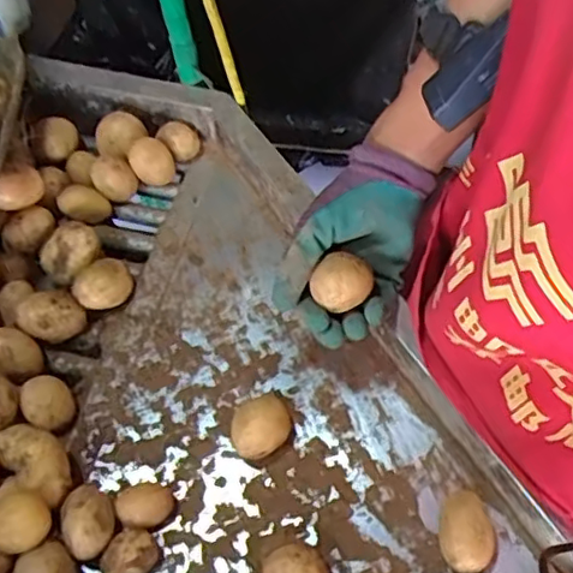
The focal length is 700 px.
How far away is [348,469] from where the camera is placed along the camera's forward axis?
528mm

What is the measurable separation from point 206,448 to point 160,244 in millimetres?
191

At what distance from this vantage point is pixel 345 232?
483mm

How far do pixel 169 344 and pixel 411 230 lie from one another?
0.723 feet

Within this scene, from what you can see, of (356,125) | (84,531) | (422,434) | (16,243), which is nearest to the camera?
(84,531)

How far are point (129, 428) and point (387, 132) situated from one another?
0.971 ft

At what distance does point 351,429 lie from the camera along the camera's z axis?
0.540m

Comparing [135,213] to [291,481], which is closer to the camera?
[291,481]

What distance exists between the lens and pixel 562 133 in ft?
0.808

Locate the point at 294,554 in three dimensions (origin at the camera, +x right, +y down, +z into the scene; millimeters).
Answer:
(6, 178, 475)

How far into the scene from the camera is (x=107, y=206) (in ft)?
2.100

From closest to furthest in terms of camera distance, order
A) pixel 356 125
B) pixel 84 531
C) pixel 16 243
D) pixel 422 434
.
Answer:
pixel 84 531
pixel 422 434
pixel 16 243
pixel 356 125

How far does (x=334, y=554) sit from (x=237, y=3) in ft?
2.068

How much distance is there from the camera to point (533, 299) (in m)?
0.276

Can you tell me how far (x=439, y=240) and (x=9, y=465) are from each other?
0.348m

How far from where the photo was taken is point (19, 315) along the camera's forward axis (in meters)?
0.557

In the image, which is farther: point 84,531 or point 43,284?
point 43,284

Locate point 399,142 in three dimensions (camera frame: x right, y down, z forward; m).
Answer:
(0.078, -0.099, 0.477)

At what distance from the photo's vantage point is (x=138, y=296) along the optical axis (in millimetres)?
604

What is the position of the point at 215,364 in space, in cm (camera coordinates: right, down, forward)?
(-5.7, 6.3, 57.6)

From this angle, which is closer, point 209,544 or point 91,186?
point 209,544

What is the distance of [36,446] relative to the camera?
49.6 centimetres

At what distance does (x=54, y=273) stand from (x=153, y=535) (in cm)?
23.1
